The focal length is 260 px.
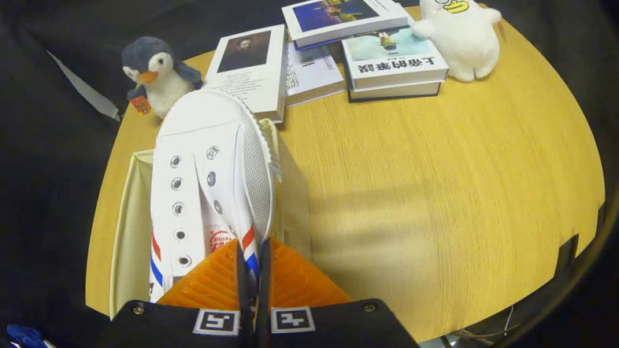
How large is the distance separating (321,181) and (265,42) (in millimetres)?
358

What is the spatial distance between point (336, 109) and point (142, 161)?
334 millimetres

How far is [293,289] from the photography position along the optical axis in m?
0.099

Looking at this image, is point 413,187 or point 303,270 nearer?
point 303,270

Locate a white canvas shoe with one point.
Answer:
[208, 178]

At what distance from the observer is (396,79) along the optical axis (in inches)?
14.88

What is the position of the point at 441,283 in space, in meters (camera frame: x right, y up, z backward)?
(0.198, -0.185, -0.304)

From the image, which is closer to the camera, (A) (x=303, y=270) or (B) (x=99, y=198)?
(A) (x=303, y=270)

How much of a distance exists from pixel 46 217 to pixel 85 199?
0.208 metres

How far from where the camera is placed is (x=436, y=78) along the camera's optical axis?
14.62 inches

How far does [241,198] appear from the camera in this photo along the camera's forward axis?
132 mm

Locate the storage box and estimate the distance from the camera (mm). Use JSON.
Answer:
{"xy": [130, 225], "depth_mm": 250}

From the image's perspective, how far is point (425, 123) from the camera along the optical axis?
400mm

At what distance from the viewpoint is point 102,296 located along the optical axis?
382 millimetres

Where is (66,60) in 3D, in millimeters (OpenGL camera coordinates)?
(-906, 474, -555)

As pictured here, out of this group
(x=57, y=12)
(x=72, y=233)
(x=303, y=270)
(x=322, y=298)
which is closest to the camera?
(x=322, y=298)

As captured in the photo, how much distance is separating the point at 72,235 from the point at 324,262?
0.920 metres

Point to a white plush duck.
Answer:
(460, 31)

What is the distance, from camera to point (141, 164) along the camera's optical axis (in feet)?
0.922

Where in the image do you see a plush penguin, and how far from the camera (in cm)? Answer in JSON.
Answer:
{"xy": [159, 71], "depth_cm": 37.7}

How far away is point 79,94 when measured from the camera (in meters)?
0.681

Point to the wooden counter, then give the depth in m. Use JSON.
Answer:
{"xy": [435, 178], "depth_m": 0.364}
